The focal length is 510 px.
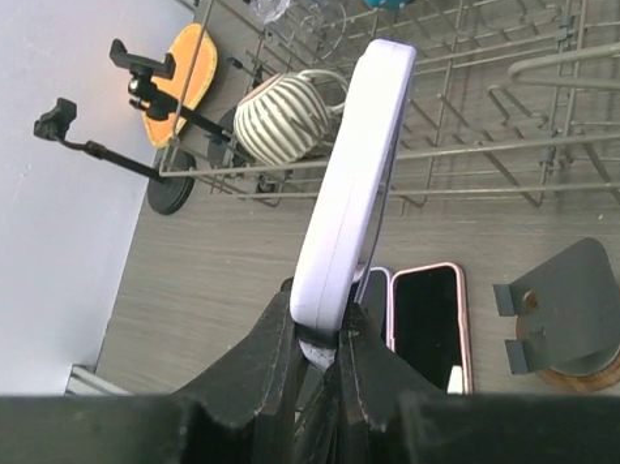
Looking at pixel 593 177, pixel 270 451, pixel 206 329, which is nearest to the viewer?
pixel 270 451

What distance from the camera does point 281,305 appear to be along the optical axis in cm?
12.8

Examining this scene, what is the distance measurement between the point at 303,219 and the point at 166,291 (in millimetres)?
277

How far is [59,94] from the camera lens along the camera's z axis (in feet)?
2.82

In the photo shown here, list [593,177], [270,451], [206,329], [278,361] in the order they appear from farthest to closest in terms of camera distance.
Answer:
[206,329], [593,177], [278,361], [270,451]

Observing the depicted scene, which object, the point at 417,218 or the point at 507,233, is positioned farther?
the point at 417,218

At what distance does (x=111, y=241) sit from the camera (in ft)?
3.07

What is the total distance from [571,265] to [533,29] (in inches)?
11.18

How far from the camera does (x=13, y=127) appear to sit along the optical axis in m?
0.81

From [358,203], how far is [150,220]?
79.8 cm

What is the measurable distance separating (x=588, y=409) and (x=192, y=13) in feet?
3.68

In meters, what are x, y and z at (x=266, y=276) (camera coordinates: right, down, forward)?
(-0.054, 0.057, 0.645)

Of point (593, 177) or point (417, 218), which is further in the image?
point (417, 218)

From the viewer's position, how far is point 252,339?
10.3 centimetres

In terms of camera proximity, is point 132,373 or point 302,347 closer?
point 302,347

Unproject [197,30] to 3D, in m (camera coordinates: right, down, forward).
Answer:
(-0.192, -0.345, 0.888)

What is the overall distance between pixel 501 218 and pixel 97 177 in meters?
0.71

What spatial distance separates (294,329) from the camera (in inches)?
4.47

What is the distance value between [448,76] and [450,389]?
322 mm

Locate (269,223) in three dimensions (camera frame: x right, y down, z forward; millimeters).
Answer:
(-52, -11, 669)

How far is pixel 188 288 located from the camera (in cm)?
74.5

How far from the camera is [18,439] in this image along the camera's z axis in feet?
0.10

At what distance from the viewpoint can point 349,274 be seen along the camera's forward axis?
0.384 feet
